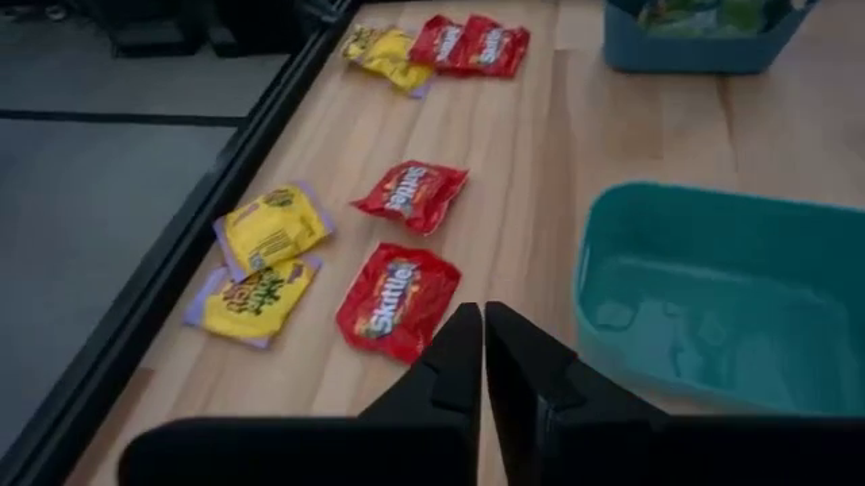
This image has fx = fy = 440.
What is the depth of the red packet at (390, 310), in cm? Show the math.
True size ≈ 7.7 cm
Endpoints: (371, 350), (421, 250)
Size in pixels = √((421 − 371)² + (350 − 250)²) = 112 px
Depth = focal length × true size ÷ size in pixels = 440 × 7.7 ÷ 112 = 30.2 cm
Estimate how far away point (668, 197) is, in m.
0.242
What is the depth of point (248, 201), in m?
0.370
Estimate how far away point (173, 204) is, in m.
1.647
